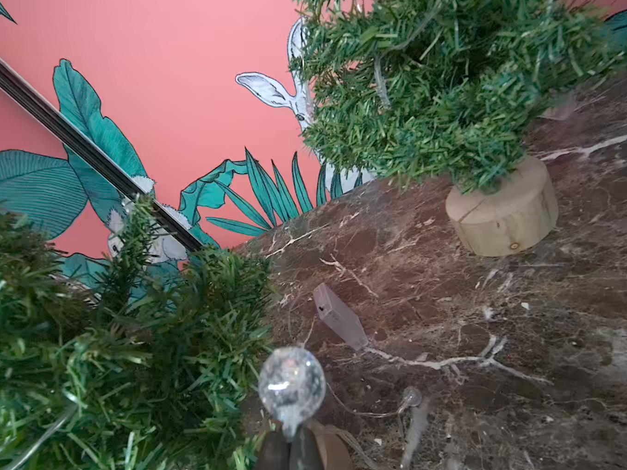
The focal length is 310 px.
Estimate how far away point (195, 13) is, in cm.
53.1
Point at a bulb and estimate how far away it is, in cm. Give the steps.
Pixel: (293, 365)
Edge pixels: (268, 411), (315, 358)
Span in the image = sqrt((315 - 268)**2 + (411 - 358)**2) = 71 px
True span ~ 1.9 cm
Depth = focal length * true span / span in the image = 310 * 1.9 / 71 = 8.3 cm
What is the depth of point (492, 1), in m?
0.174
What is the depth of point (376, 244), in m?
0.485
